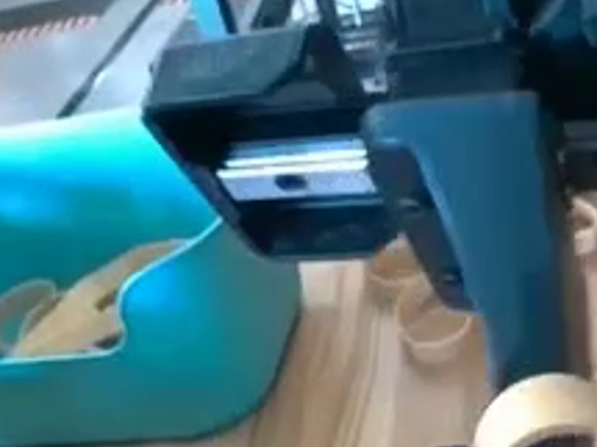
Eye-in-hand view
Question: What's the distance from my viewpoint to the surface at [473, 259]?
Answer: Somewhere near 5.2 in.

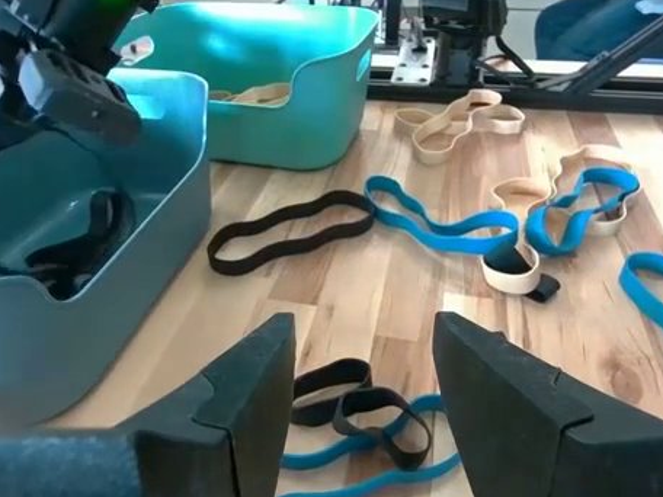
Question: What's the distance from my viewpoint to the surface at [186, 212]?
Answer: Somewhere near 13.9 in.

